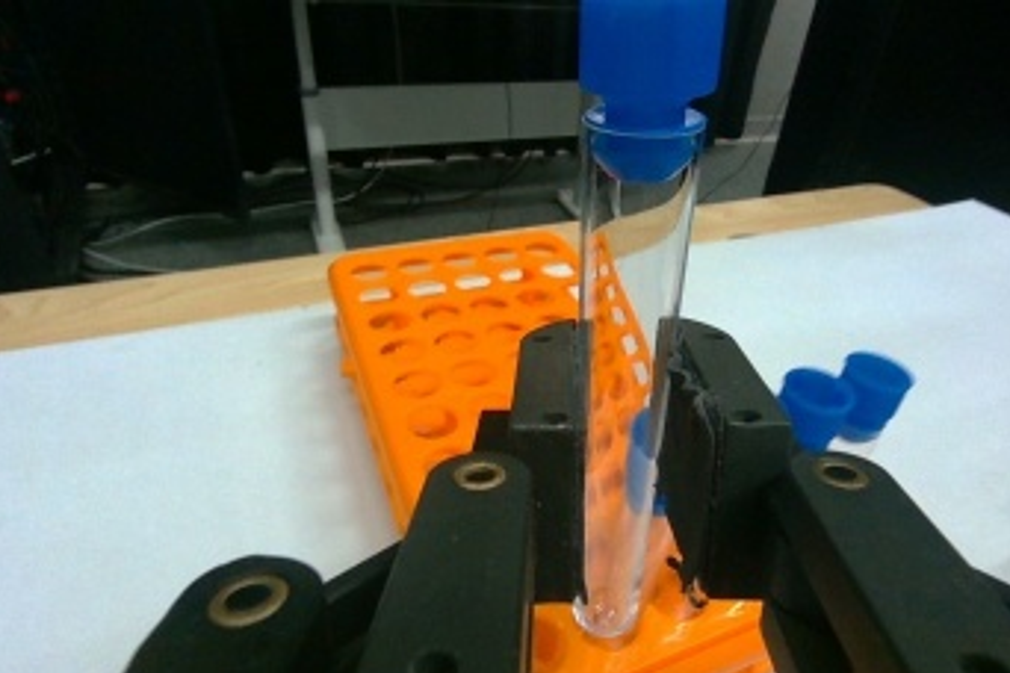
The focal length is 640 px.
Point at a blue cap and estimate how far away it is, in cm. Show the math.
Pixel: (816, 397)
Endpoints: (781, 393), (842, 423)
Apparent size = sqrt((842 - 781)^2 + (423 - 393)^2) = 68 px
Physical size: about 1.5 cm
Distance = focal length * physical size / apparent size = 640 * 1.5 / 68 = 14.1 cm
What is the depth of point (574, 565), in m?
0.092
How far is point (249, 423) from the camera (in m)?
0.284
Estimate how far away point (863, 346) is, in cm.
38.1
